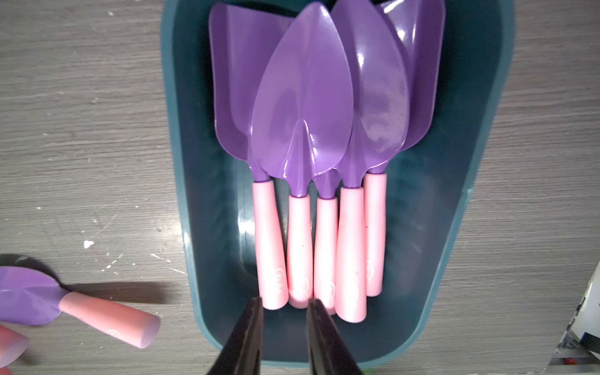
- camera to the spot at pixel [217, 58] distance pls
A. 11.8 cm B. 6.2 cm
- A.
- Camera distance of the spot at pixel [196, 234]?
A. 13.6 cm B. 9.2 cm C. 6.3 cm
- A.
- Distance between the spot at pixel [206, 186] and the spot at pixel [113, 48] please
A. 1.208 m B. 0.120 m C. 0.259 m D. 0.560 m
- B.
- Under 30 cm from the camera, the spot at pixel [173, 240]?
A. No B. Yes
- B.
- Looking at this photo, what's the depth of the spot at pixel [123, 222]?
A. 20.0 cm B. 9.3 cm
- A.
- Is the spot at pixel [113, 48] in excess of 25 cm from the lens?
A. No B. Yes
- A.
